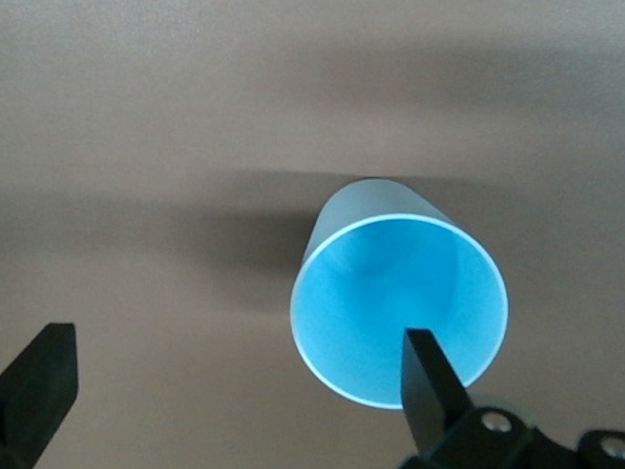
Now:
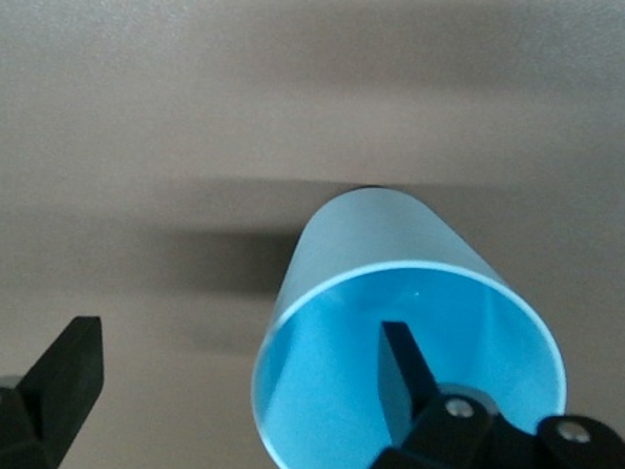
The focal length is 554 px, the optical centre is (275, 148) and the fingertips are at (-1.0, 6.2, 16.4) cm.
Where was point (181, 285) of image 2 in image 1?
[222, 253]
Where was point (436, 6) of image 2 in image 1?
[424, 42]
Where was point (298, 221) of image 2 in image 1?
[317, 204]
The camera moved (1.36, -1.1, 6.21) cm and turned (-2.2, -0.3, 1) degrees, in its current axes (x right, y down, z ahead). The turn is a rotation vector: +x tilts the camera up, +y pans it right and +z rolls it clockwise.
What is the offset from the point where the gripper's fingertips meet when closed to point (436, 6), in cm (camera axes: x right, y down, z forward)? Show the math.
In image 1: (424, 42)
Lens distortion: small, but the parallax is too slight for a reliable depth
Estimated depth ≈ 19.0 cm
Right of the camera = (x - centre x) × depth / focal length = (436 - 275) × 19.0 / 554 = 5.5 cm
Down from the camera = (y - centre y) × depth / focal length = (6 - 148) × 19.0 / 554 = -4.9 cm
Offset = (right, down, depth) - fingertips = (5.5, -4.9, 19.0) - (-1.0, 6.2, 16.4) = (6.5, -11.1, 2.6) cm
Would the fingertips close on that exact spot? no
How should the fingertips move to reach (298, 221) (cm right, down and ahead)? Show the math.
In image 1: (317, 204)
Lens distortion: small
With the camera's turn undone = (317, 204) rotated by (2.2, 0.3, -1) degrees = (321, 182)
Disparity in y = 182 - 221 = -39 px
Pixels from centre = 182 - 148 = 34 px
Depth = (focal length × move down - pixels from centre × move ahead) / disparity = (554 × (-1.1) - 34 × 6.21) / (-39) = (-609.4 - 211.14) / (-39) = -820.54 / (-39) = 21.0 cm
Right of the camera = (x - centre x) × depth / focal length = (298 - 275) × 21.0 / 554 = 0.9 cm
Down from the camera = (y - centre y) × depth / focal length = (221 - 148) × 21.0 / 554 = 2.8 cm
Offset = (right, down, depth) - fingertips = (0.9, 2.8, 21.0) - (-1.0, 6.2, 16.4) = (1.9, -3.4, 4.6) cm
Would the fingertips close on that exact spot? no
